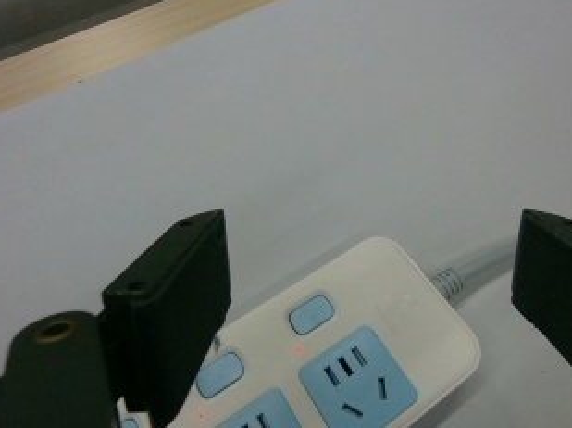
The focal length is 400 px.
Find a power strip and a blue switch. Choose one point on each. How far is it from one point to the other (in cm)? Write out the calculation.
Power strip: at (352, 351), depth ≈ 15.9 cm
Blue switch: at (315, 312), depth ≈ 16.7 cm
Gap in the image plane ≈ 2.0 cm
Depth gap = 16.7 - 15.9 = 0.8 cm
Total distance = √(gap in the image plane² + depth gap²) = √(2.0² + 0.8²) = 2.2 cm
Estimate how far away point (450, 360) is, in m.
0.157
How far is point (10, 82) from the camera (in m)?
0.323
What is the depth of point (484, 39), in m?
0.312
